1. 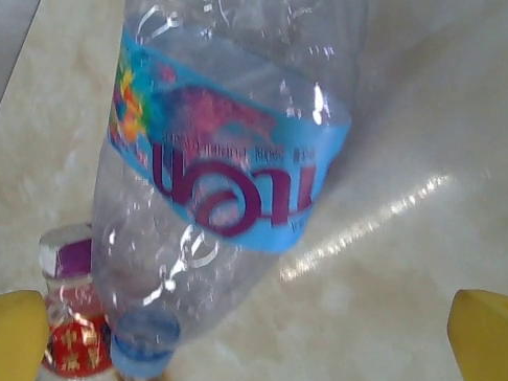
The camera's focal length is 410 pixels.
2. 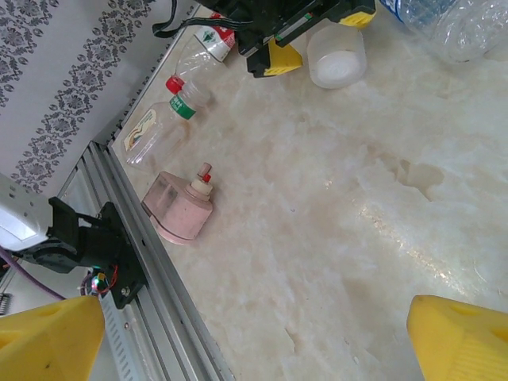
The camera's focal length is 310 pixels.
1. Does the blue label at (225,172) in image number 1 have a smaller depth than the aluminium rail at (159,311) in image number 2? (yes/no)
yes
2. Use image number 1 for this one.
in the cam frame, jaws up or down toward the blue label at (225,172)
up
